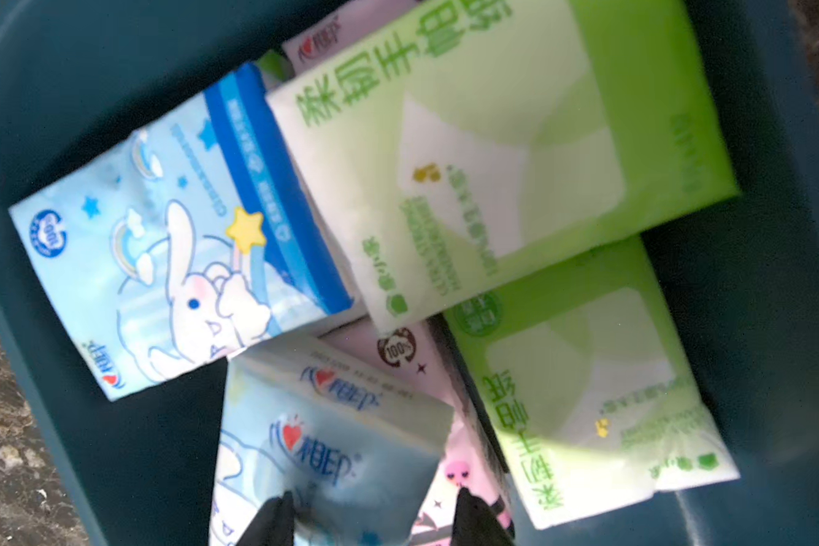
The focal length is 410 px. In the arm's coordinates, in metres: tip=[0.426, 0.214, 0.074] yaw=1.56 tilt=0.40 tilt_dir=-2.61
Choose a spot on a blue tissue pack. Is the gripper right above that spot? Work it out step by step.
Blue tissue pack: at (328, 460)
Going straight down, the gripper lands at: (371, 511)
Error right in the image ≈ -0.008 m
Error up in the image ≈ 0.013 m
Image right, in the arm's axes = (cos(yaw), sin(yaw)) = (cos(1.56), sin(1.56)) = (0.011, 1.000)
Image up, in the arm's axes = (-sin(yaw), cos(yaw)) = (-1.000, 0.011)
Move = error right × image right + error up × image up = -0.008 × (0.011, 1.000) + 0.013 × (-1.000, 0.011) = (-0.013, -0.008) m
Goal = tip + move = (0.426, 0.214) + (-0.013, -0.008) = (0.413, 0.206) m
Length of the move = √((-0.013)² + (-0.008)²) = 0.015 m
Lined up (within 0.02 m)? 0.015 < 0.02, so yes
